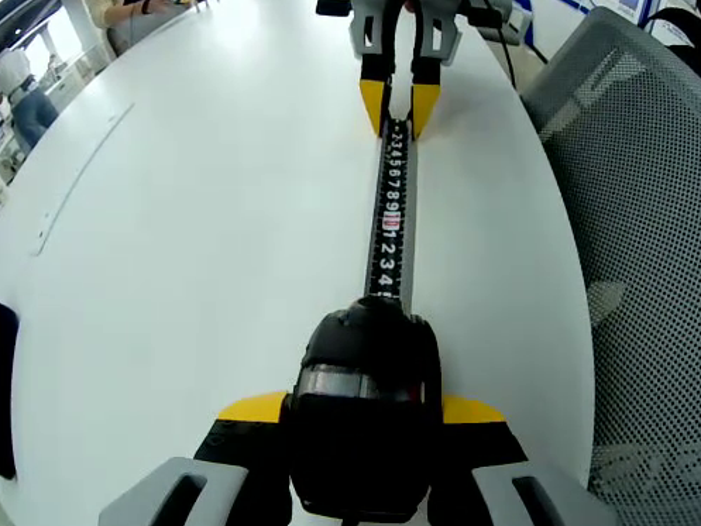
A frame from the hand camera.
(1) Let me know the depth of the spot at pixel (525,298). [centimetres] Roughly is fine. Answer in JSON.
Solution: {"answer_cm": 16}
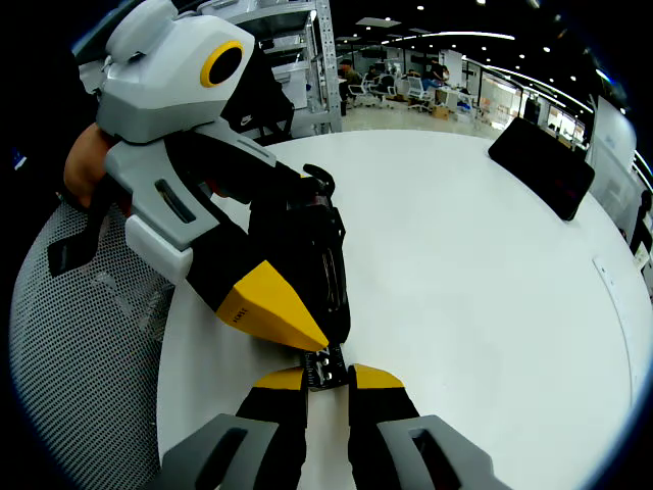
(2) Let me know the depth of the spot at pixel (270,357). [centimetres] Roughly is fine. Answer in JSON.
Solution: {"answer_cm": 13}
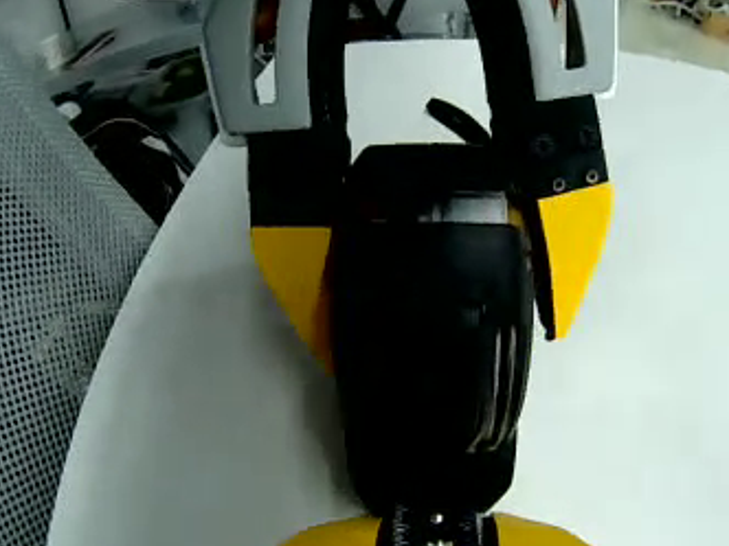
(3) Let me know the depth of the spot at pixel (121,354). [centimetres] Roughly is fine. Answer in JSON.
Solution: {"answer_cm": 18}
